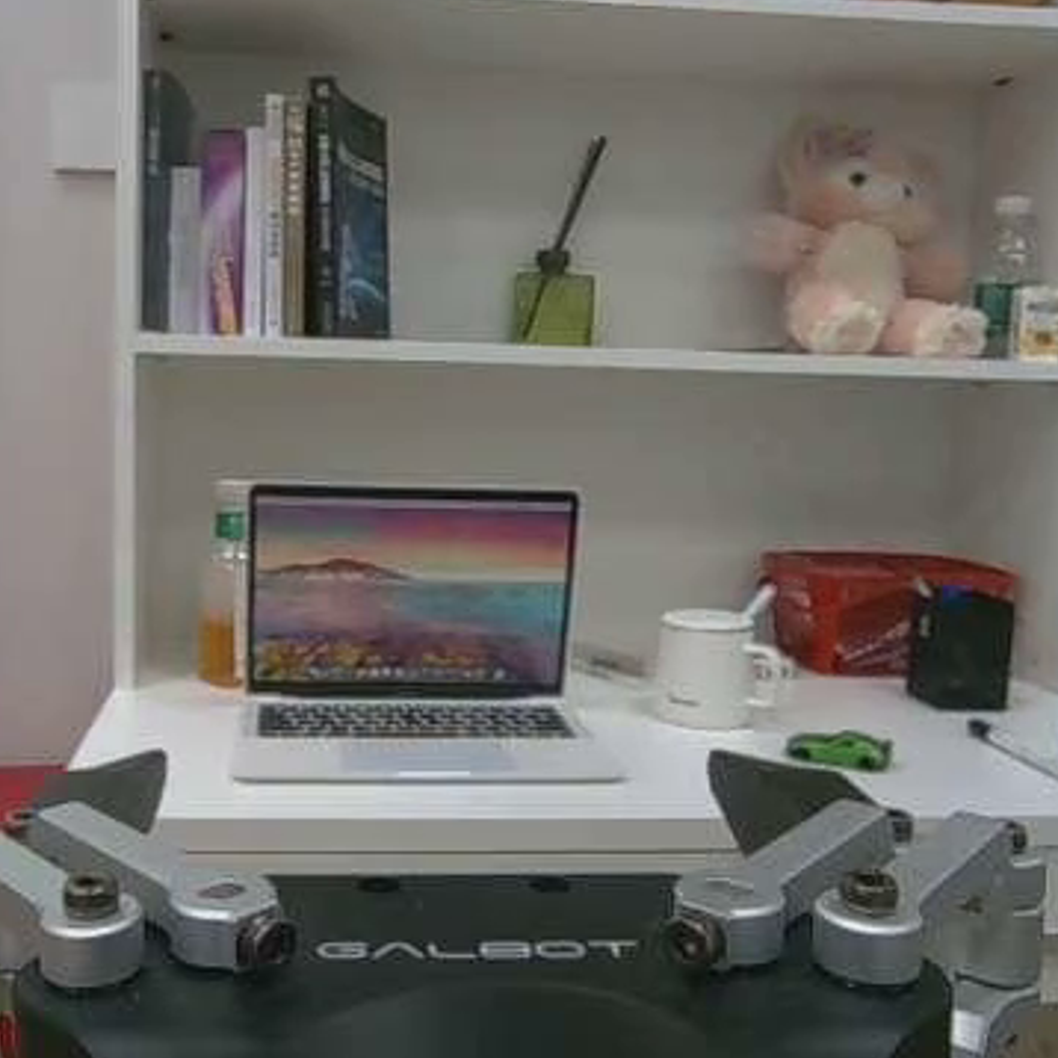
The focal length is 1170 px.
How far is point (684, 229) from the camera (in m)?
1.368
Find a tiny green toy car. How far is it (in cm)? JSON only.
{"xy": [837, 743], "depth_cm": 95.2}
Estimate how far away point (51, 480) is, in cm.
135.8
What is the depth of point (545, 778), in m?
0.891
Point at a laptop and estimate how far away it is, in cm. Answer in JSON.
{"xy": [412, 610], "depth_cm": 107.1}
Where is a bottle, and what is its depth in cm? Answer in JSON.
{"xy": [229, 571], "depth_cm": 114.4}
